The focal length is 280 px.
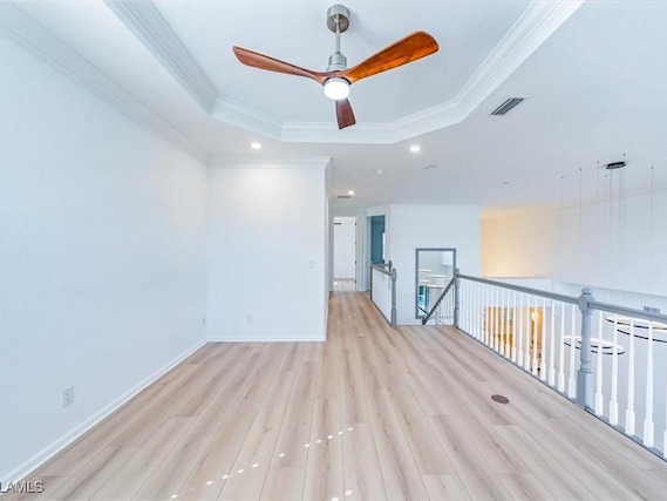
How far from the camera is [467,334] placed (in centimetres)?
431

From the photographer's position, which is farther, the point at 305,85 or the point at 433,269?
the point at 433,269

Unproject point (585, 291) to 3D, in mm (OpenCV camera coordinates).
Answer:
(2155, 350, 2358)

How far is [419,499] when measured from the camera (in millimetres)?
1490

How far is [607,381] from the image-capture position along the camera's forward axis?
552cm

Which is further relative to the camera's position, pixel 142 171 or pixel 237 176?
pixel 237 176

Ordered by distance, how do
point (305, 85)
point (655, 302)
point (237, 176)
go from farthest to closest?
point (655, 302)
point (237, 176)
point (305, 85)

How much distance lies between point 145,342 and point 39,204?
60.2 inches

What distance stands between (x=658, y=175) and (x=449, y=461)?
19.2ft

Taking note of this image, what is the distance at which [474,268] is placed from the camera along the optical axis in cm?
791

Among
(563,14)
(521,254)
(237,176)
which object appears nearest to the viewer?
(563,14)

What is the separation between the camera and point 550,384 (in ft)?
8.80

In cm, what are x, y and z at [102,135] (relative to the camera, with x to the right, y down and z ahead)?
(-182, -91, 223)

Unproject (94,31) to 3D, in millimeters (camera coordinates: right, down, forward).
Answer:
(-1471, -1350, 1744)

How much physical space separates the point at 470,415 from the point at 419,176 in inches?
149

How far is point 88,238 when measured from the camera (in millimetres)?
2118

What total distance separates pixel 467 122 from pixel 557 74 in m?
0.86

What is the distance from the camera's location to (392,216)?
777 cm

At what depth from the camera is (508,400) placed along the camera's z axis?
2.44m

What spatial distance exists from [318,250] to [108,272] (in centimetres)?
241

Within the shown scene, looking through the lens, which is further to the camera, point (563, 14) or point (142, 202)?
point (142, 202)

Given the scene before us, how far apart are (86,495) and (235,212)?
3.14m

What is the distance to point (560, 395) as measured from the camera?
2.51 metres
